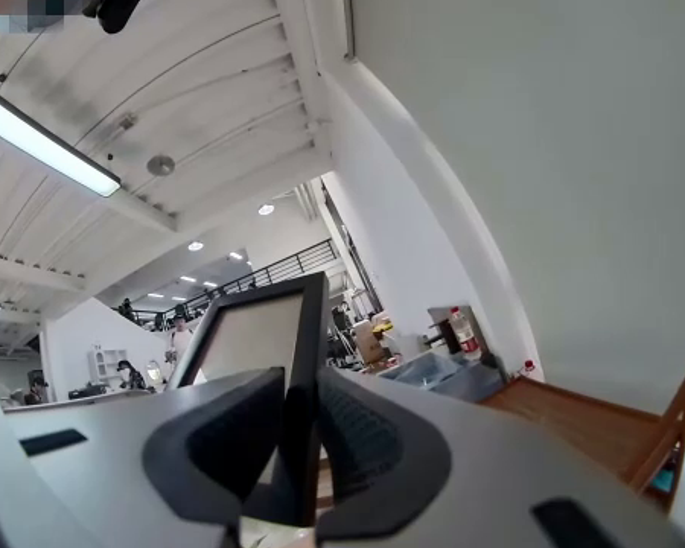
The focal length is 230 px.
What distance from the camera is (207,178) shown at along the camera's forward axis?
2.023 m

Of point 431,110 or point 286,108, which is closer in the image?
point 431,110

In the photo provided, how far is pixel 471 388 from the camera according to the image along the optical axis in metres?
0.839

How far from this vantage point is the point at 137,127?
43.30 inches

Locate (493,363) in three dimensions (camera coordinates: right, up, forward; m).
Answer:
(0.618, -0.361, 0.852)

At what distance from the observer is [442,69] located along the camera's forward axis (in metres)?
0.685

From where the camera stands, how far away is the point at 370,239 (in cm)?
243.8

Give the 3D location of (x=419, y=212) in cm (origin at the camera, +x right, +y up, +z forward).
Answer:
(38.6, 29.9, 111.3)

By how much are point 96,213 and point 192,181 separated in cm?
111.6

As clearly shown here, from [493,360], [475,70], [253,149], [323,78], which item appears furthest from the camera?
[253,149]

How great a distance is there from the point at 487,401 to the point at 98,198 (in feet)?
9.516

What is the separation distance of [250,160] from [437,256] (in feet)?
6.682

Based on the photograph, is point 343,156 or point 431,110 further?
point 343,156

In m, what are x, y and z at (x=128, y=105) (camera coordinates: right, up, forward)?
(-1.429, 1.161, 0.916)

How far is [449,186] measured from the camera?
99.5cm

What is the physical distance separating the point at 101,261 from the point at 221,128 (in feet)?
8.525

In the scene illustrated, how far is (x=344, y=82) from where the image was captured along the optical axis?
1.164 metres

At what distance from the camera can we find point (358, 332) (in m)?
3.683

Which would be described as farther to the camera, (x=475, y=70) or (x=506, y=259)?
(x=506, y=259)

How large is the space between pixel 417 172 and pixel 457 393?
0.955 m

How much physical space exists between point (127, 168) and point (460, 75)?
2.415 metres

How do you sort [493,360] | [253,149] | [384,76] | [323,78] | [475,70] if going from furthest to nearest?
[253,149]
[323,78]
[384,76]
[493,360]
[475,70]

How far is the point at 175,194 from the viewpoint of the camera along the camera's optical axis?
76.88 inches
